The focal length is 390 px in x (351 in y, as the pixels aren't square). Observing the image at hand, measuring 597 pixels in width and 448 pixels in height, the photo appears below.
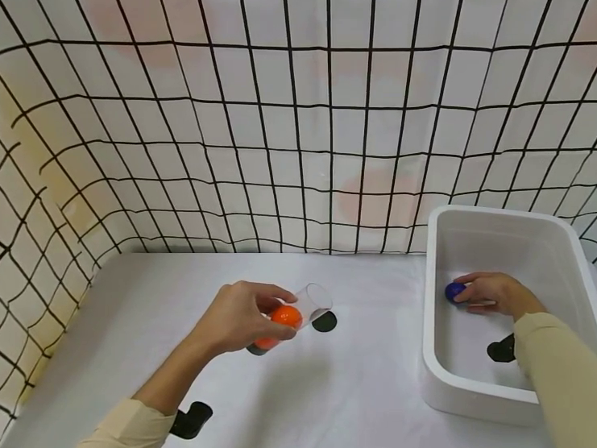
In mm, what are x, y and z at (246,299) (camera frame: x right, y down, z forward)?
(-60, 98, 463)

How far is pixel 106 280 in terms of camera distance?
0.809 meters

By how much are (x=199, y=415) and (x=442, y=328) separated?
0.424m

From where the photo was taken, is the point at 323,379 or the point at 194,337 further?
the point at 323,379

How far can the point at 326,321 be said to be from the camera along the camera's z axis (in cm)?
68.5

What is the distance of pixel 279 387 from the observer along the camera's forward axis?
625 millimetres

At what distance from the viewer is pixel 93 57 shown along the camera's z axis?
0.553 metres

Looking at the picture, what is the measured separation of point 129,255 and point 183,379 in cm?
53.6

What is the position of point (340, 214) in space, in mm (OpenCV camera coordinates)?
(77, -20, 709)

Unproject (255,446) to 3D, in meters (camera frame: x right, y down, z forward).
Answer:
(-0.060, 0.351, 0.562)

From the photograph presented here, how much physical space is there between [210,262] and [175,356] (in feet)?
1.483

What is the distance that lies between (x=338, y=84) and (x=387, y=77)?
0.066 meters

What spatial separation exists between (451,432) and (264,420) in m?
0.275

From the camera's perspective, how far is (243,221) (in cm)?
77.6

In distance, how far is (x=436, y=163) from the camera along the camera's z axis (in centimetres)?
59.7

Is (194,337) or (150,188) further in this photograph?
(150,188)

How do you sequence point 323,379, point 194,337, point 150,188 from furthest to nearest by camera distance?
point 150,188
point 323,379
point 194,337

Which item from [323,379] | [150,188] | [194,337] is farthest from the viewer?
[150,188]

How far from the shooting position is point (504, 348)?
514 millimetres

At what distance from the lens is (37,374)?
0.655 metres

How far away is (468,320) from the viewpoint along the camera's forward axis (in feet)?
2.200

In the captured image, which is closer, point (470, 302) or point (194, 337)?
point (194, 337)

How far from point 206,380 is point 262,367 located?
94 millimetres
